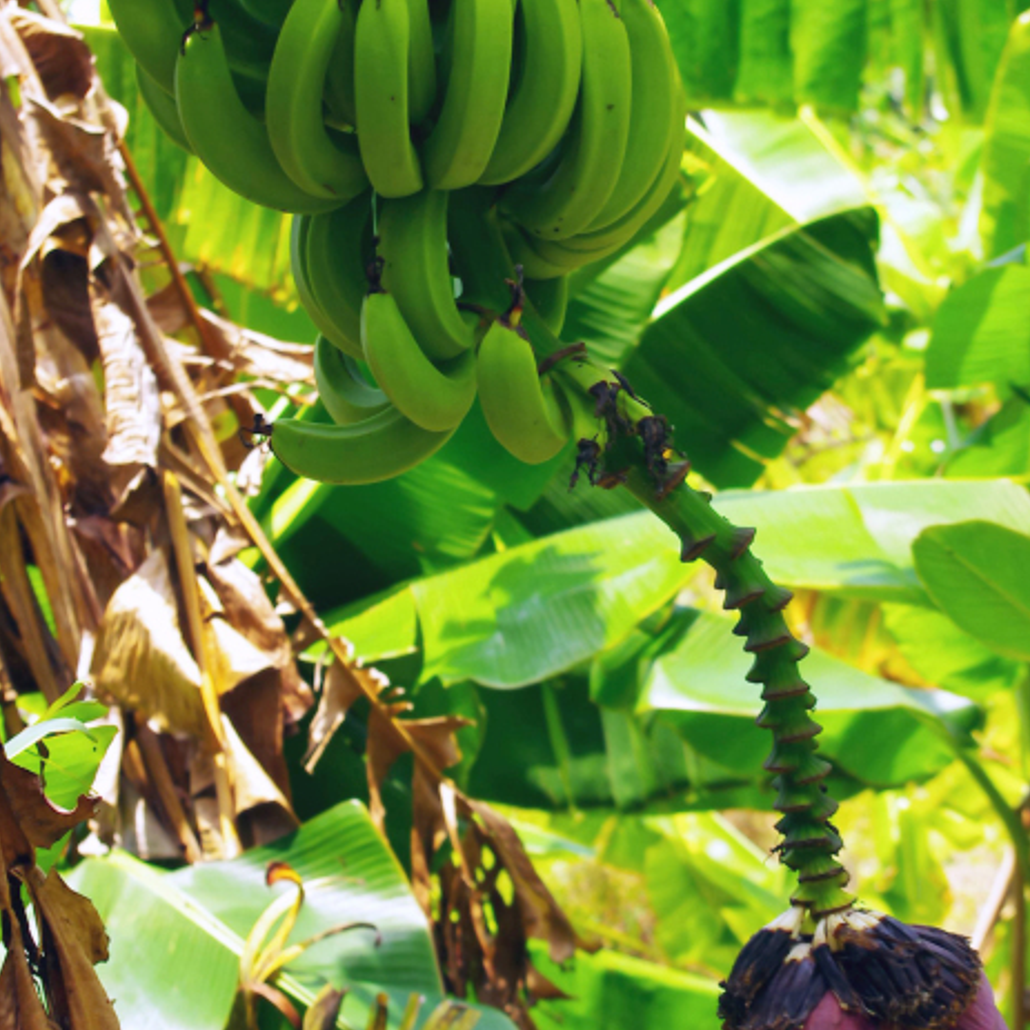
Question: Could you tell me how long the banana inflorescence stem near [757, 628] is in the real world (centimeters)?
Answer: Roughly 29.5 centimeters at its longest.

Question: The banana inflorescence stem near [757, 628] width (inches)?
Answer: Just about 1.2 inches.

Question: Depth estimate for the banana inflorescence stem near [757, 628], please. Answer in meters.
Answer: I'd say 0.936 meters.

